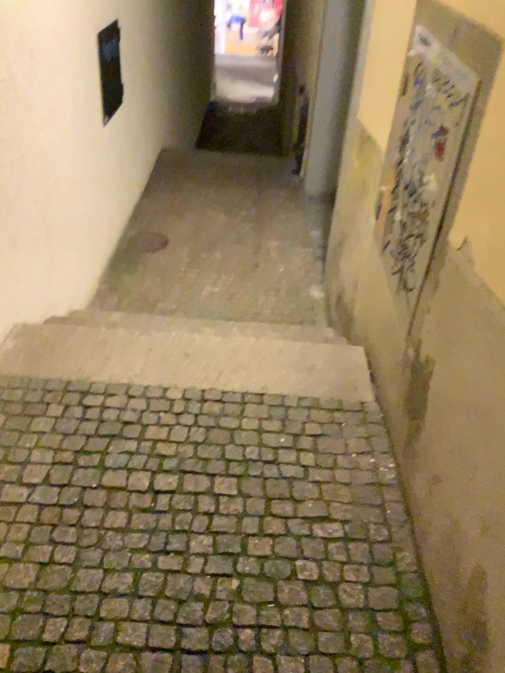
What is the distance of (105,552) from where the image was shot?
1.40 m

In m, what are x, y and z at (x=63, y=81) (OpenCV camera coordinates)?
(-0.86, -1.14, 2.57)

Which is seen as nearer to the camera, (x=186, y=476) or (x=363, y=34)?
(x=186, y=476)

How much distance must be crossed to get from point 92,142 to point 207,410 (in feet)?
6.39

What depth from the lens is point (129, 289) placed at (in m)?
3.45

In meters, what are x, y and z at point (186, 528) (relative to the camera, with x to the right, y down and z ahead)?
(-0.17, 0.52, 1.48)

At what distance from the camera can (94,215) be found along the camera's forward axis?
10.8ft

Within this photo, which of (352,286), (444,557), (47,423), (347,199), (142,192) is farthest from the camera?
(142,192)

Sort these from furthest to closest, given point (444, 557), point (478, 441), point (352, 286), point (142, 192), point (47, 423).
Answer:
point (142, 192)
point (352, 286)
point (47, 423)
point (444, 557)
point (478, 441)

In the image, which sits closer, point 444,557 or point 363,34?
point 444,557

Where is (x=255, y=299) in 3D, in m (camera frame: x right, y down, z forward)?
(0.02, -0.18, 3.45)

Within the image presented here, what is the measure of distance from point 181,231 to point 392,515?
3070 mm

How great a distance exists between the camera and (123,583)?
1330 millimetres

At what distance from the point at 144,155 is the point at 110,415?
337 cm

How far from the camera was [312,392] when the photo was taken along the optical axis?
1.99 metres

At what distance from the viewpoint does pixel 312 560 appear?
4.64ft

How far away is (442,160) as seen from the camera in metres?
1.43

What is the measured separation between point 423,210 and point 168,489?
1053 millimetres

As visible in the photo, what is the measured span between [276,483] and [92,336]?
107 centimetres

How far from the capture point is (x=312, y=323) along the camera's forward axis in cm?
324

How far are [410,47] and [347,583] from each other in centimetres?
159

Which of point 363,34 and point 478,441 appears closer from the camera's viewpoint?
point 478,441

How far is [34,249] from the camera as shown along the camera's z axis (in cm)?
238
